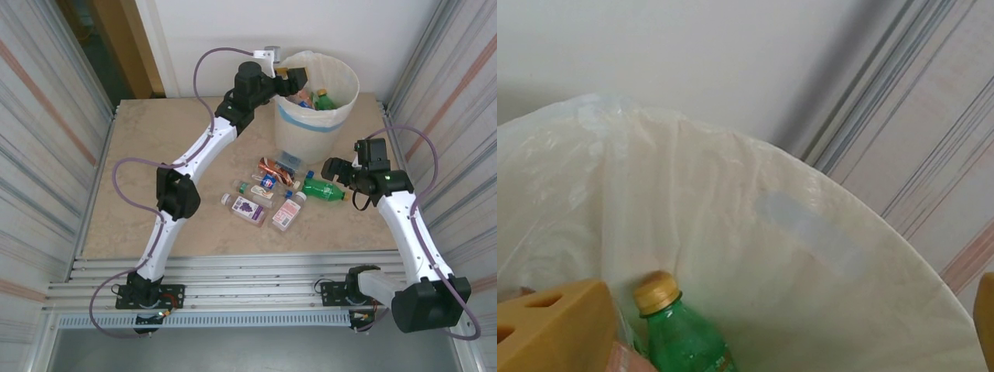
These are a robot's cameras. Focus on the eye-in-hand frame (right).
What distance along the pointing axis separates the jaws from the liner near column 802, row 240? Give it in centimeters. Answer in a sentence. The forward offset of the liner near column 802, row 240 from the gripper's fingertips along the tool axis is 17.7 cm.
